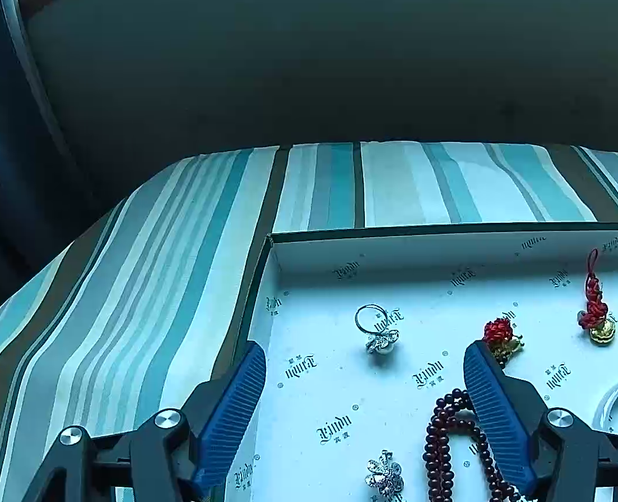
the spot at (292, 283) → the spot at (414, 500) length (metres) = 0.155
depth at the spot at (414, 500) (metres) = 0.135
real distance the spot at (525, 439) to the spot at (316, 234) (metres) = 0.180
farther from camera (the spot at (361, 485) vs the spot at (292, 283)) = spot at (292, 283)
